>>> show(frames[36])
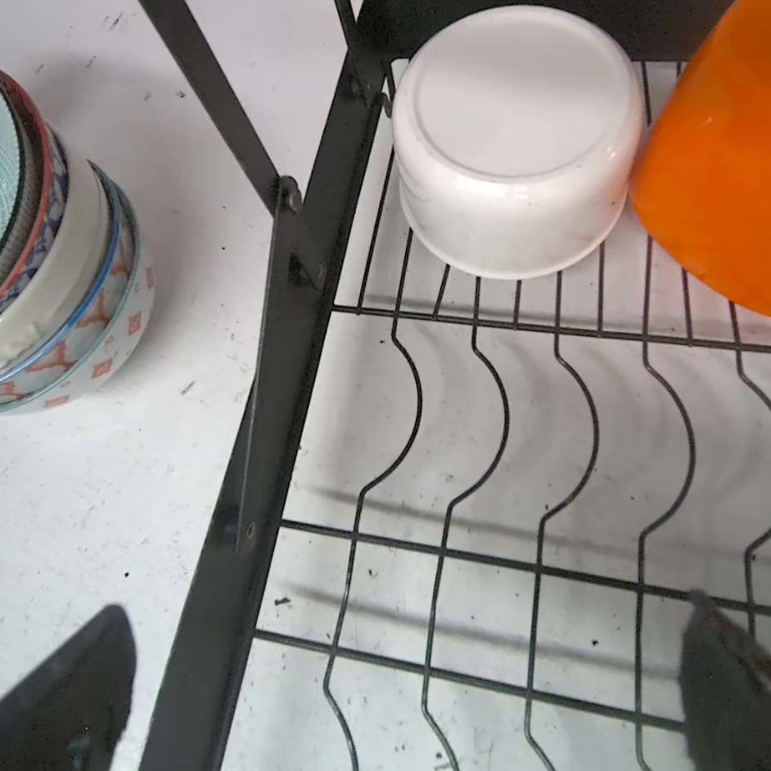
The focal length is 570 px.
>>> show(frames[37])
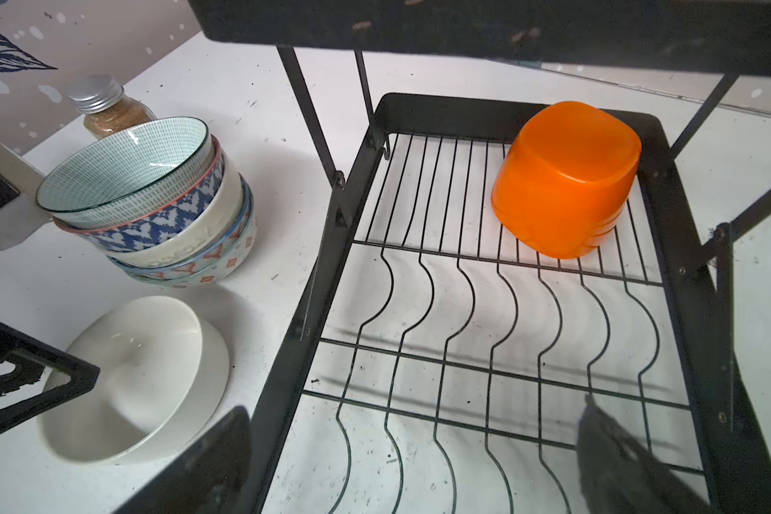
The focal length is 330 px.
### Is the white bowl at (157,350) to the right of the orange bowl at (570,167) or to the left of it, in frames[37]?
left

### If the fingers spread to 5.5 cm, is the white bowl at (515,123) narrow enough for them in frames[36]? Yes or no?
no

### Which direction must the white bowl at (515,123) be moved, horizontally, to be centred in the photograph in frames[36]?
left

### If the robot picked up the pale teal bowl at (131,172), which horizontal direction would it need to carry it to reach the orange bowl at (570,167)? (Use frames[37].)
right

